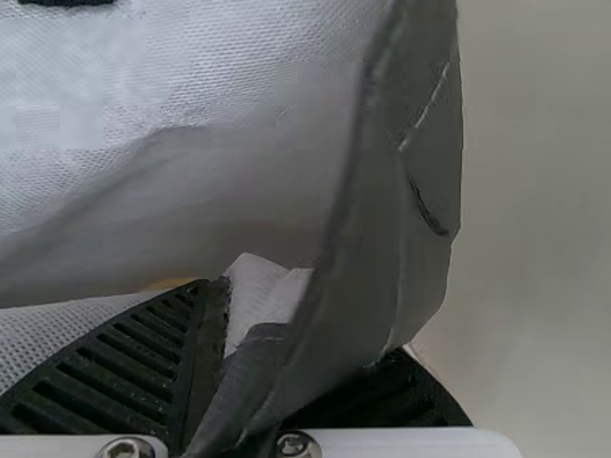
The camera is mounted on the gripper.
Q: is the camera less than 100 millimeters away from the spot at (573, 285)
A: nope
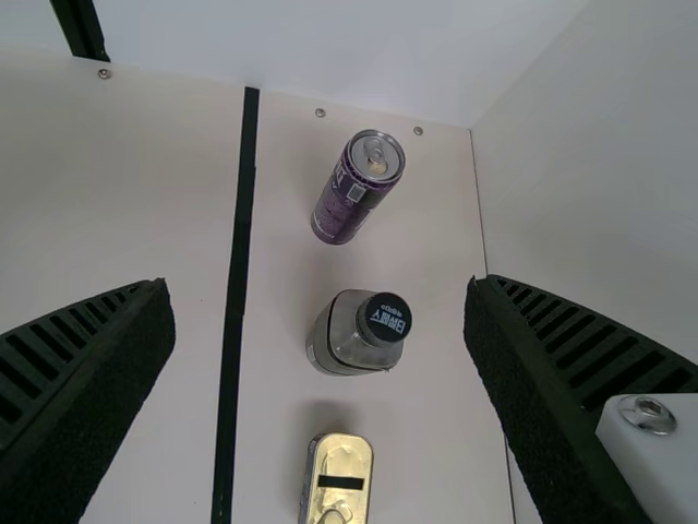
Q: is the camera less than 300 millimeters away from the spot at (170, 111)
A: nope
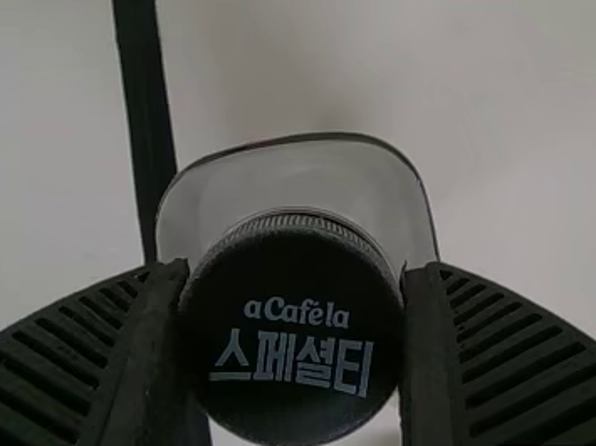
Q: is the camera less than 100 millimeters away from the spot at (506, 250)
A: nope
